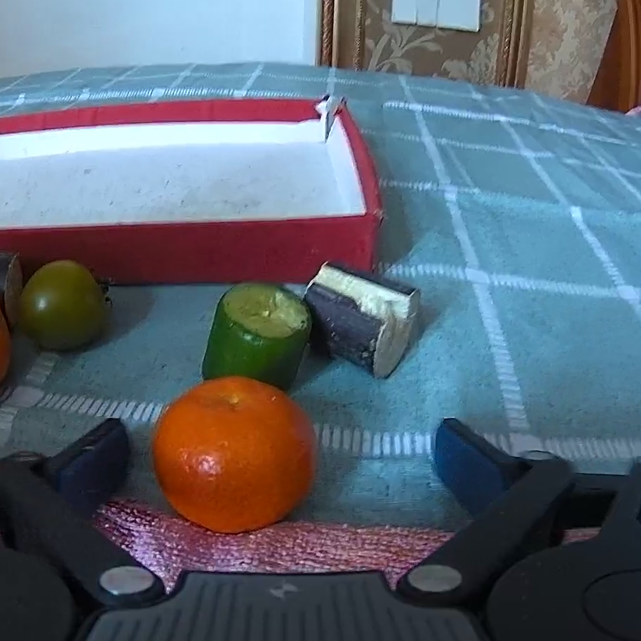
If a robot told to pick up whichever of the small orange at pixel (234, 445) or the green round fruit at pixel (62, 306) is on the left grabbed the wrong one, which did it grab?
the small orange
Suppose the small orange at pixel (234, 445) and the green round fruit at pixel (62, 306) swapped positions. From the camera's view, which side of the small orange at pixel (234, 445) would the green round fruit at pixel (62, 306) sit on, left or right?
right
With depth measured from the camera, does `depth(the green round fruit at pixel (62, 306)) < depth(the small orange at pixel (234, 445))` hold?
no
